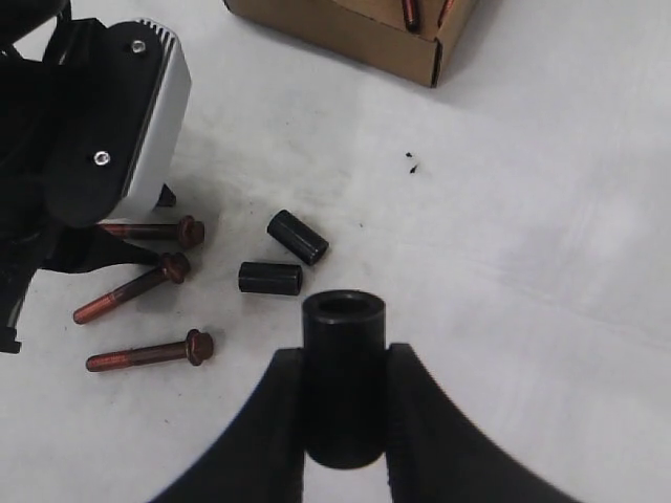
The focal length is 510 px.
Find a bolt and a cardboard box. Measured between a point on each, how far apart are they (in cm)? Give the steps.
Bolt: pixel (173, 269), depth ≈ 29.6 cm
Cardboard box: pixel (364, 30), depth ≈ 29.0 cm
Gap across the image ≈ 17.4 cm
Depth gap = 29.6 - 29.0 = 0.6 cm
Distance = √(gap across the image² + depth gap²) = √(17.4² + 0.6²) = 17.4 cm
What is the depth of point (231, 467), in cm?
7.3
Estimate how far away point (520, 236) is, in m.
0.294
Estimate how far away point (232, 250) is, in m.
0.307
